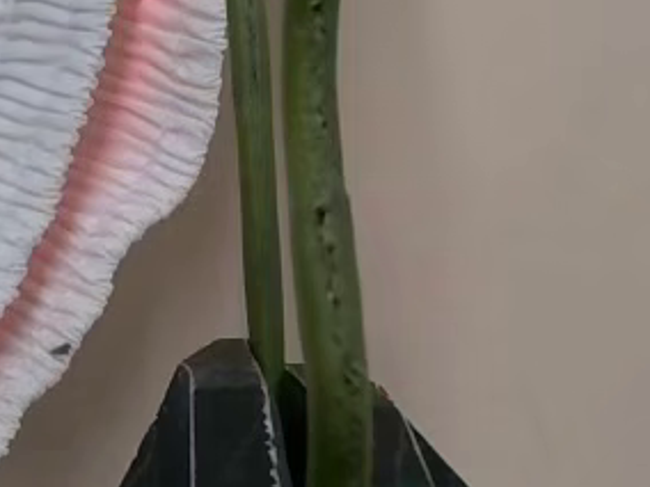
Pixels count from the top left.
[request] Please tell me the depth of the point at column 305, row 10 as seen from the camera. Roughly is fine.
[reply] 6 cm
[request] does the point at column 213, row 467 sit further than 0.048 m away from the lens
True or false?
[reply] true
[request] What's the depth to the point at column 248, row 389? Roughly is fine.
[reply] 7 cm
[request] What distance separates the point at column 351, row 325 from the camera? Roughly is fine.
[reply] 7 cm
